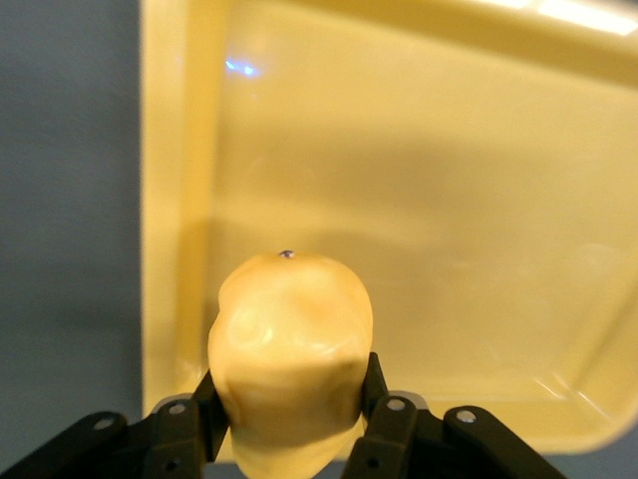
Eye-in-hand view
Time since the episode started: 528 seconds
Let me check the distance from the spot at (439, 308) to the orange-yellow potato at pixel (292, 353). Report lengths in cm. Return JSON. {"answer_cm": 14.0}
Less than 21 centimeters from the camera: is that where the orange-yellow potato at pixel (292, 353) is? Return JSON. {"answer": true}
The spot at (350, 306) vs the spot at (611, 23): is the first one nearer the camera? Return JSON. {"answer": true}
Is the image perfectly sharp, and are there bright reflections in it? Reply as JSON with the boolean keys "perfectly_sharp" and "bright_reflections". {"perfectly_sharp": false, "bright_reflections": true}
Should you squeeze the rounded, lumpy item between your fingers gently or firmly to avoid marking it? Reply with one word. Gently
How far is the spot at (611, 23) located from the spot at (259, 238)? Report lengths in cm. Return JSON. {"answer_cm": 18.7}
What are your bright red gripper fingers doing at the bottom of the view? The fingers are black, not red.
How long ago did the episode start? The episode started 528 seconds ago.
